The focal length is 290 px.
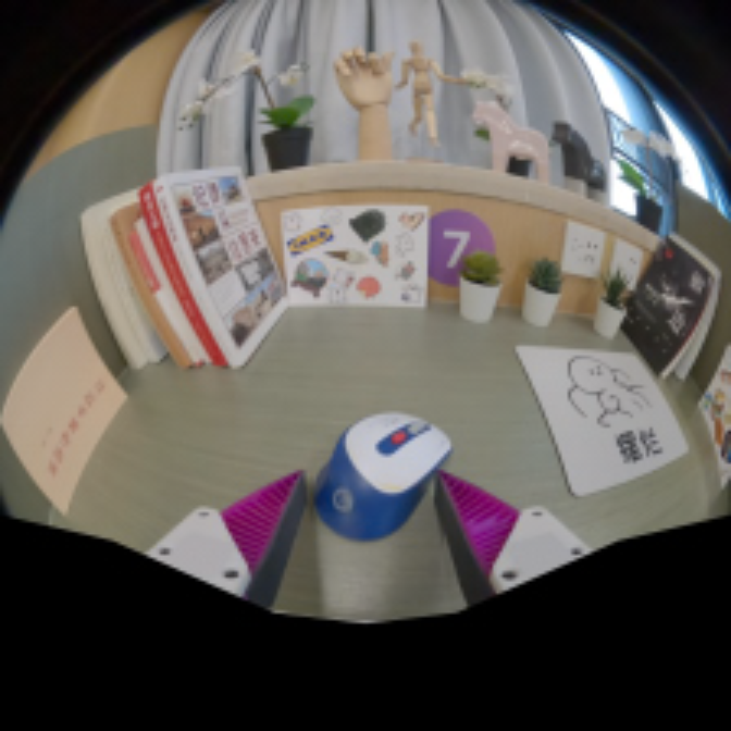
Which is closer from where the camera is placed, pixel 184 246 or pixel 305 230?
pixel 184 246

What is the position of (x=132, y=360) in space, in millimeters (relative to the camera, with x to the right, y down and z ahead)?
(-347, -6, 314)

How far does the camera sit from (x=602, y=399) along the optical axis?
241 millimetres

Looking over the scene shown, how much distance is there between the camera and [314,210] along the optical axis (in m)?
0.35

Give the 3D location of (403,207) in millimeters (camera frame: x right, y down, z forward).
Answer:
(50, -212, 341)

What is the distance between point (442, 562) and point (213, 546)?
0.14 metres

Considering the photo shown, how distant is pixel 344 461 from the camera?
174 mm

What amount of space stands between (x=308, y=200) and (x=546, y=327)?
1.286 ft

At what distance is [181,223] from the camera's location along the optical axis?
0.22m

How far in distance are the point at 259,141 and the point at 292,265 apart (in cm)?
44.3

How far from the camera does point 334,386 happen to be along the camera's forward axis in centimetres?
28.5

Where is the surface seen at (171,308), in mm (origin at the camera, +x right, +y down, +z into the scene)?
(-227, -66, 272)

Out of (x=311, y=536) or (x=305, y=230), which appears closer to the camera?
(x=311, y=536)

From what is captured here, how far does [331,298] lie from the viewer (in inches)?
16.44

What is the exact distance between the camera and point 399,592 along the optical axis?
0.13 meters

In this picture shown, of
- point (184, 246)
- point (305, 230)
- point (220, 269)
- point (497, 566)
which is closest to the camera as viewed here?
point (497, 566)

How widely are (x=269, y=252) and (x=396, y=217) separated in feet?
0.63

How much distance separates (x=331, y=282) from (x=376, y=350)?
14.4 cm

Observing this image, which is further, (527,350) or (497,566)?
(527,350)

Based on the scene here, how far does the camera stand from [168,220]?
20.3 centimetres

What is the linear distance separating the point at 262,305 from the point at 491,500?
13.67 inches

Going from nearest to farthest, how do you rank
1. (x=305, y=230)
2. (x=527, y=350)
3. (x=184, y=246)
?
(x=184, y=246) < (x=527, y=350) < (x=305, y=230)

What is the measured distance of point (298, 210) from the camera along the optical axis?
356mm
